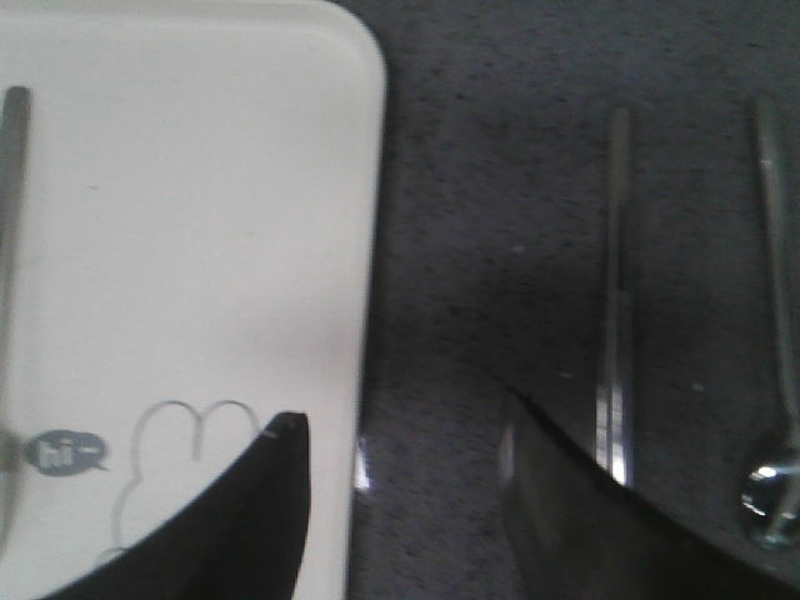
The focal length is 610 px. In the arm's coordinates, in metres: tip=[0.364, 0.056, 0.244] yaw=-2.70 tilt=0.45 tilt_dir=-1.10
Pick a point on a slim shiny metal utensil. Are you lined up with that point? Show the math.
Slim shiny metal utensil: pixel (615, 390)
Spot straight below the gripper: (415, 394)
Error right in the image ≈ 0.079 m
Error up in the image ≈ -0.001 m
Image right, in the arm's axes = (cos(yaw), sin(yaw)) = (cos(-2.70), sin(-2.70)) = (-0.904, -0.427)
Image up, in the arm's axes = (-sin(yaw), cos(yaw)) = (0.427, -0.904)
Move = error right · image right + error up · image up = 0.079 · (-0.904, -0.427) + (-0.001) · (0.427, -0.904) = (-0.072, -0.033) m
New position = tip + move = (0.364, 0.056) + (-0.072, -0.033) = (0.292, 0.023) m
Distance to move = √((-0.072)² + (-0.033)²) = 0.079 m
Lined up (within 0.02 m)? 0.079 ≥ 0.02, so no
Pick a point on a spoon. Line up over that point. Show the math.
Spoon: pixel (770, 490)
Spot straight below the gripper: (415, 394)
Error right in the image ≈ 0.139 m
Error up in the image ≈ -0.041 m
Image right, in the arm's axes = (cos(yaw), sin(yaw)) = (cos(-2.70), sin(-2.70)) = (-0.904, -0.427)
Image up, in the arm's axes = (-sin(yaw), cos(yaw)) = (0.427, -0.904)
Move = error right · image right + error up · image up = 0.139 · (-0.904, -0.427) + (-0.041) · (0.427, -0.904) = (-0.143, -0.022) m
New position = tip + move = (0.364, 0.056) + (-0.143, -0.022) = (0.221, 0.034) m
Distance to move = √((-0.143)² + (-0.022)²) = 0.145 m
Lined up already (within 0.02 m)? 0.145 ≥ 0.02, so no
